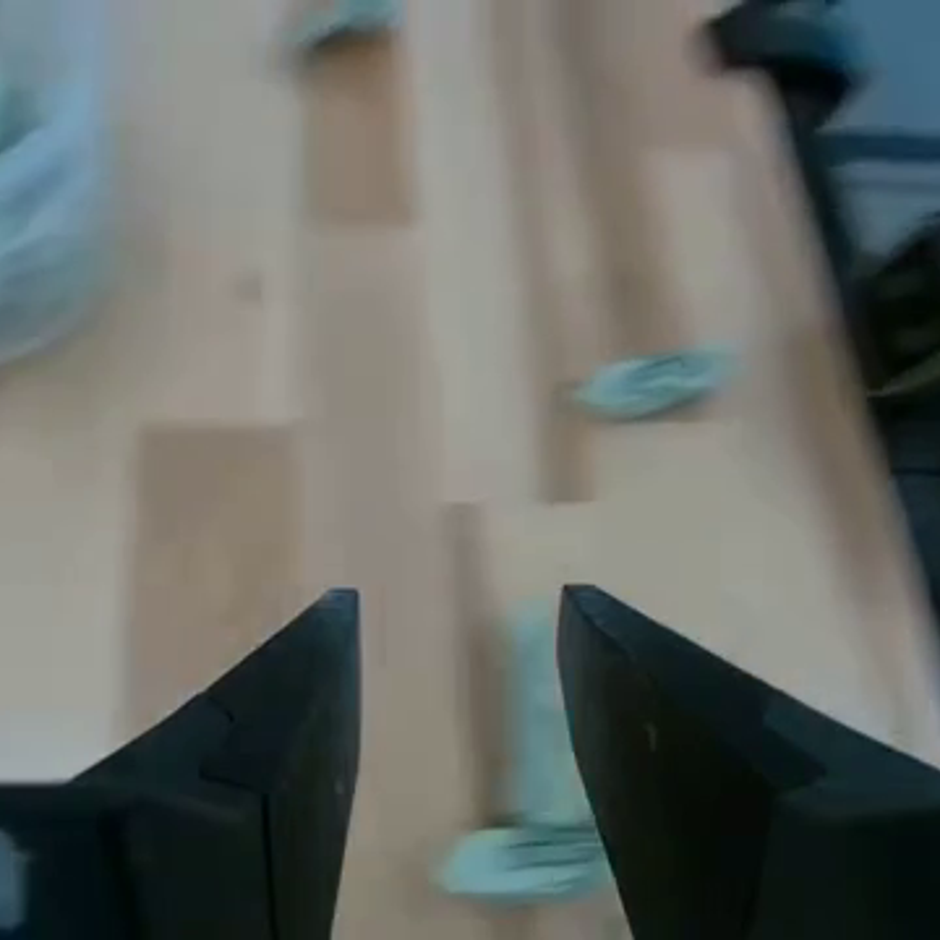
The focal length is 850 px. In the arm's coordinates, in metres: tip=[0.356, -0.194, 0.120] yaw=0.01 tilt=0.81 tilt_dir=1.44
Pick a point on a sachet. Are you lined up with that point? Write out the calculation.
Sachet: at (531, 768)
Spot straight below the gripper: (363, 758)
Error right in the picture: about 0.044 m
Error up in the picture: about -0.001 m
Picture right, in the arm's axes = (cos(yaw), sin(yaw)) = (cos(0.01), sin(0.01)) = (1.000, 0.010)
Picture up, in the arm's axes = (-sin(yaw), cos(yaw)) = (-0.010, 1.000)
Move = error right * picture right + error up * picture up = 0.044 * (1.000, 0.010) + (-0.001) * (-0.010, 1.000) = (0.044, -0.001) m
New position = tip + move = (0.356, -0.194) + (0.044, -0.001) = (0.400, -0.195) m
Length of the move = sqrt(0.044^2 + (-0.001)^2) = 0.044 m
Lined up (within 0.02 m)? 0.044 >= 0.02, so no
